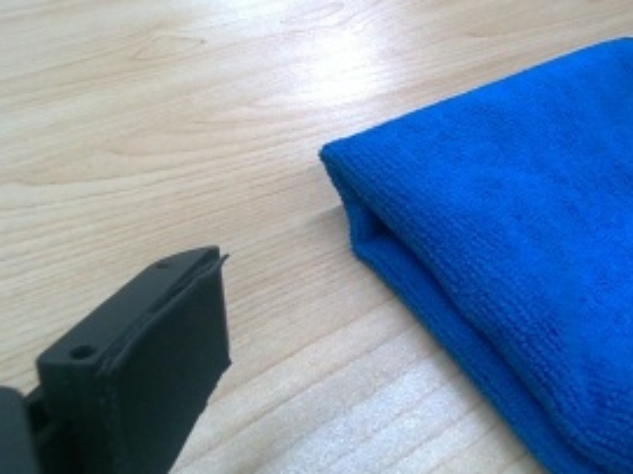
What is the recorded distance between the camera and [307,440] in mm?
129

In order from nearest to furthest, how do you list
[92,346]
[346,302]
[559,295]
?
[92,346]
[559,295]
[346,302]

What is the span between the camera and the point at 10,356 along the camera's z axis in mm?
144

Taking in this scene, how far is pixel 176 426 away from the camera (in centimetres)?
7.9

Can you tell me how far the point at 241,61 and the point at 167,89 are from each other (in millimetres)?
35

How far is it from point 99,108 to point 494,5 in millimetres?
200

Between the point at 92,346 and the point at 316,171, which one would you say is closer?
the point at 92,346

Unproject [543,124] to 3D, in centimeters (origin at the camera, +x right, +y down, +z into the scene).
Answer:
(7.9, -3.9, 16.7)

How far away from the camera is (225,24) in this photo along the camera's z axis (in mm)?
243

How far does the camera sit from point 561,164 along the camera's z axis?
0.16m

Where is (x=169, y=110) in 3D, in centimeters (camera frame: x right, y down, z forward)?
(-5.6, -4.9, 20.5)

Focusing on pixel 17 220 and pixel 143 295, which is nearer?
pixel 143 295

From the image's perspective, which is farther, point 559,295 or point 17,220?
point 17,220

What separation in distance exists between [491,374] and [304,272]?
64mm

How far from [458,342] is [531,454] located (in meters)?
0.03

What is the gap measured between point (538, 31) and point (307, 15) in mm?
118

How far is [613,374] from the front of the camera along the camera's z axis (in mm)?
116

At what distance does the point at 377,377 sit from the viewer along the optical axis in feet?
0.45

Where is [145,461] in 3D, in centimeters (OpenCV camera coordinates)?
(-2.2, 3.0, 7.1)

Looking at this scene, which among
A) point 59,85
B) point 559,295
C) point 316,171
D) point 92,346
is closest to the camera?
point 92,346

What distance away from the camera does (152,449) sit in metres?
0.07

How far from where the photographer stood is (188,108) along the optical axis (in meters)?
0.21
